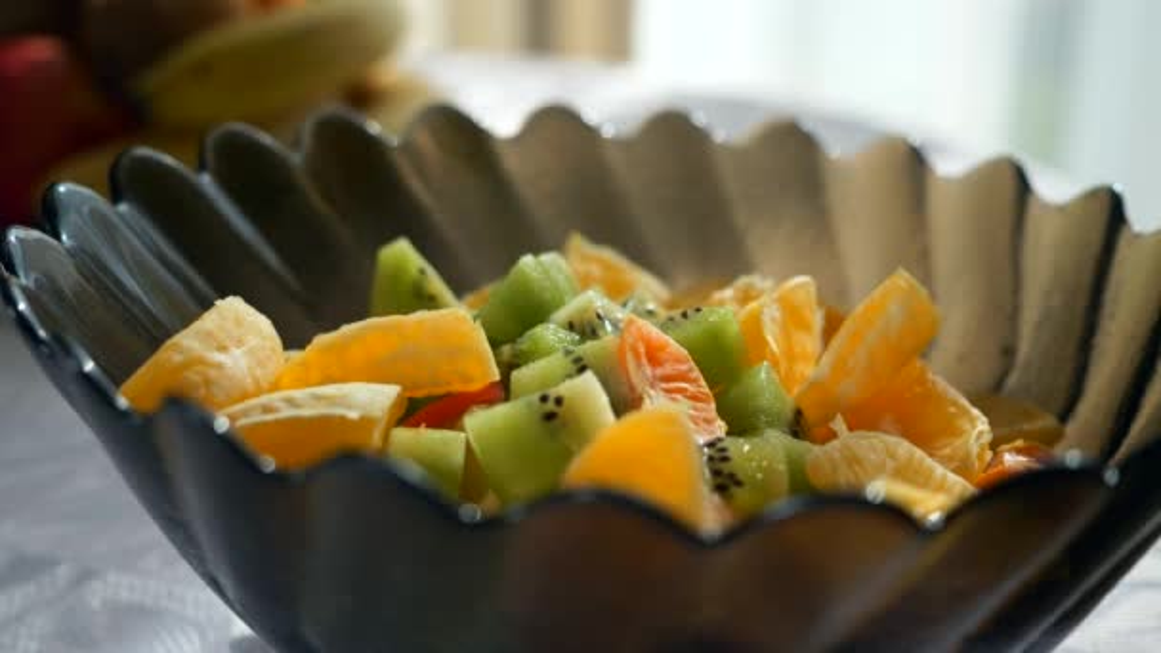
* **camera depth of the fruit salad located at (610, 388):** 0.51 m
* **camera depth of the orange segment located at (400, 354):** 0.51 m
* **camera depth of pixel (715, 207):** 0.65 m
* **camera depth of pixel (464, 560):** 0.42 m
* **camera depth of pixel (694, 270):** 0.65 m
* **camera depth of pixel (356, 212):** 0.63 m
